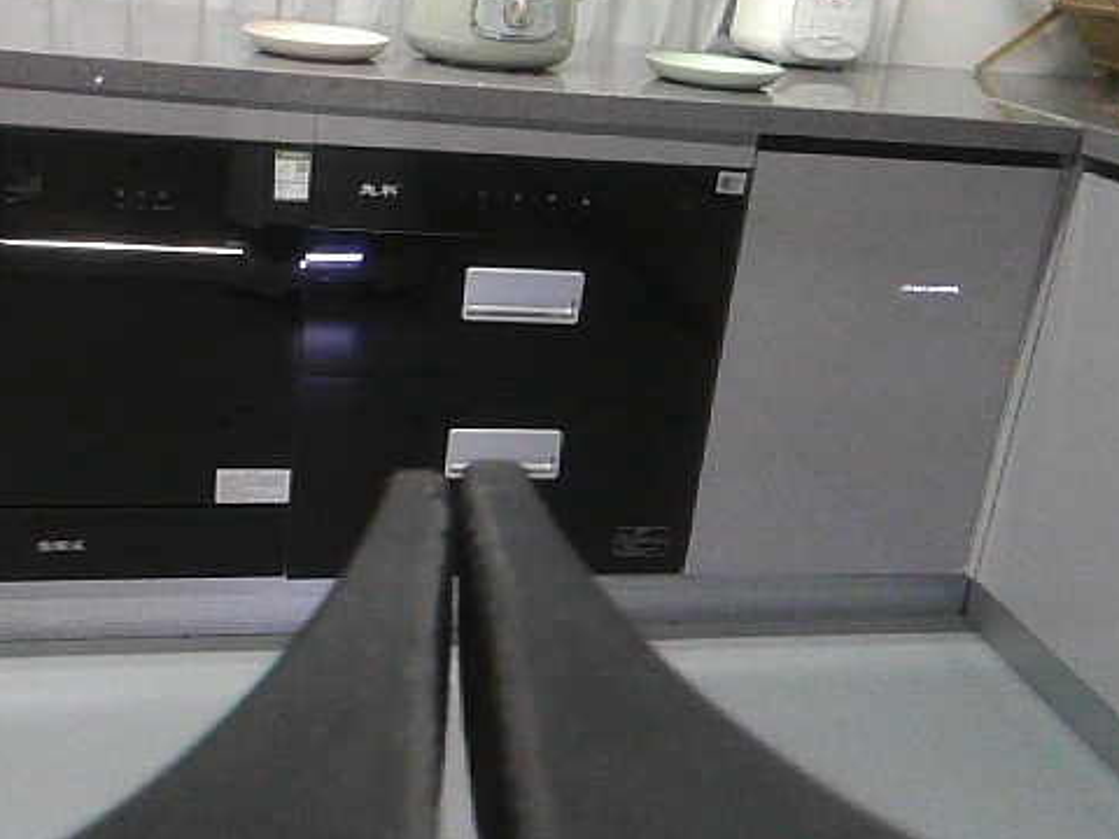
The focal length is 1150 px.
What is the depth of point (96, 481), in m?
1.51
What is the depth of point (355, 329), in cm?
151.8
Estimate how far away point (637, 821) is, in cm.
6.1
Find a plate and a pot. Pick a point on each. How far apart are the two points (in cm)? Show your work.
Plate: at (278, 36), depth ≈ 157.7 cm
Pot: at (469, 12), depth ≈ 151.7 cm
Gap across the image ≈ 26.1 cm
Depth gap = 157.7 − 151.7 = 6.0 cm
Total distance = √(gap across the image² + depth gap²) = √(26.1² + 6.0²) = 26.8 cm
